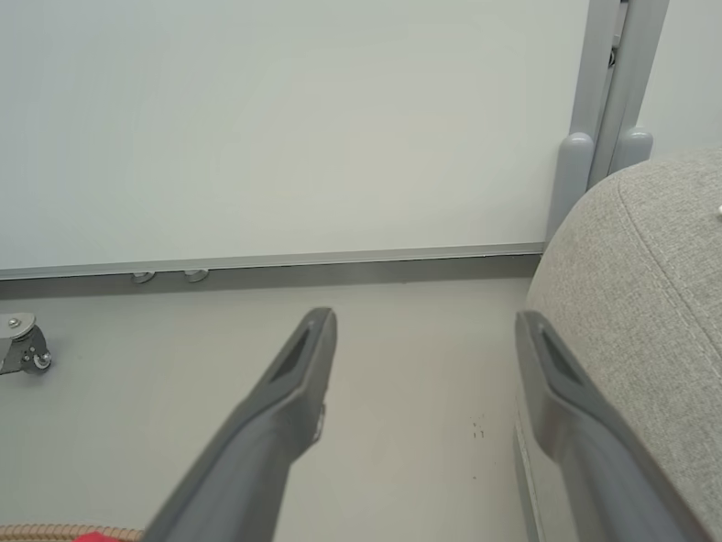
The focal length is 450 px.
Measured in 3D, the distance from the surface at [92, 17] to the surface at [322, 513] is 0.558 m.
The real-world distance between the surface at [73, 237] and the surface at [680, 71] is approximately 0.810 m.
The direct distance between the surface at [300, 269] and the surface at [475, 424] works out to 0.390 m.
From the lens, the surface at [680, 71] is about 0.458 m away.
The range from the camera to the surface at [300, 269] is 0.758 m.
In terms of distance to the camera, between the surface at [92, 17] and the surface at [348, 216] the larger belongs to the surface at [348, 216].
The depth of the surface at [73, 237] minus the depth of the surface at [322, 513] comes out to 0.232 m.
